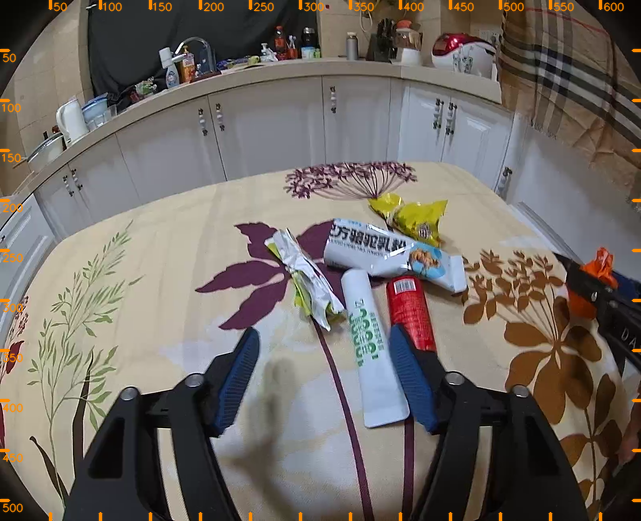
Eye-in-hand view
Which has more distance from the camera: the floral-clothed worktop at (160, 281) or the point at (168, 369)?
the floral-clothed worktop at (160, 281)
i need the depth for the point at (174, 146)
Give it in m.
0.758 m
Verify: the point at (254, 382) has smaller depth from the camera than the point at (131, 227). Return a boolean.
true
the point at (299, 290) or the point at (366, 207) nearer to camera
the point at (299, 290)
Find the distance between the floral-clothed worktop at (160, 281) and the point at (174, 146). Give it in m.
0.891 m
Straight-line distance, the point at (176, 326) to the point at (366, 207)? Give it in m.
0.198 m
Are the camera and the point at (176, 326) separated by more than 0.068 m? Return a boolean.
true
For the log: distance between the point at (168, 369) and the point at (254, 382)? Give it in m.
0.061 m
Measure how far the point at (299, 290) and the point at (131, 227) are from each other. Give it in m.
0.270 m
